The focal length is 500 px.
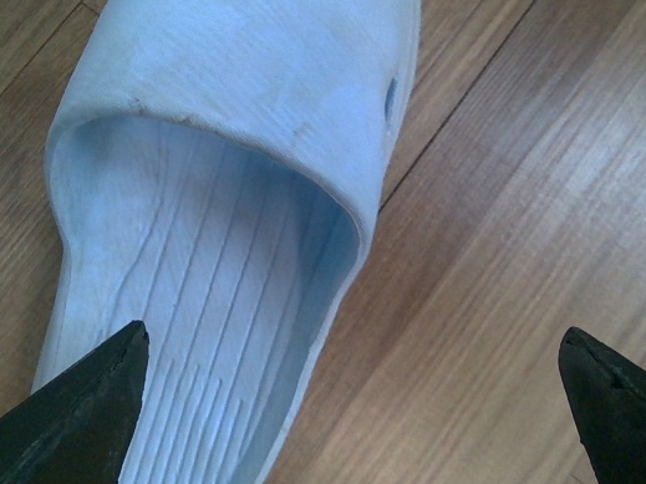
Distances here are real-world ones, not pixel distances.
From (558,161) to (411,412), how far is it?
0.412 ft

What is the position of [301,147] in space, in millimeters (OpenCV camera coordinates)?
(-5, -23, 119)

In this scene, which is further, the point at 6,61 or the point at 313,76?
the point at 6,61

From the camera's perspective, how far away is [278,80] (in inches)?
4.69

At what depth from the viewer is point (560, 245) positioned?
219mm

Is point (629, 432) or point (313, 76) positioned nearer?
point (629, 432)

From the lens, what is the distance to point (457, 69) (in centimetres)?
20.4

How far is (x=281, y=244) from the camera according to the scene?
0.606 feet

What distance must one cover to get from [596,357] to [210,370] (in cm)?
12.7

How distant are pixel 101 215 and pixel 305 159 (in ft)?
0.28

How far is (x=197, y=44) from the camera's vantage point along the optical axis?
0.377ft

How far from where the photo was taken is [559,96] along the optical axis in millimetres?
214

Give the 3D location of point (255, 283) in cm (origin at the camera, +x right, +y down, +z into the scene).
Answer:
(-2.4, 1.5, 18.0)

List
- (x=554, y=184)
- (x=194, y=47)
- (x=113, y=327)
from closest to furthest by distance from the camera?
(x=194, y=47), (x=113, y=327), (x=554, y=184)

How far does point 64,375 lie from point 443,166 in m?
0.17

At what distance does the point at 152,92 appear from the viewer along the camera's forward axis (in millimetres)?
110

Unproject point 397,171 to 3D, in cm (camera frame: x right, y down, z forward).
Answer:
(3.0, -2.9, 20.0)

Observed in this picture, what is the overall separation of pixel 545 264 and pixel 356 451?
0.11m

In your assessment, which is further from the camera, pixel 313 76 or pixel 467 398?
pixel 467 398

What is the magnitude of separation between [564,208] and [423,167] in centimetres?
6.7

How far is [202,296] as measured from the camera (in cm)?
17.2

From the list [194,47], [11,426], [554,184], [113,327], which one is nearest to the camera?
[11,426]

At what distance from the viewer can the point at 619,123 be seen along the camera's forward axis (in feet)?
0.72
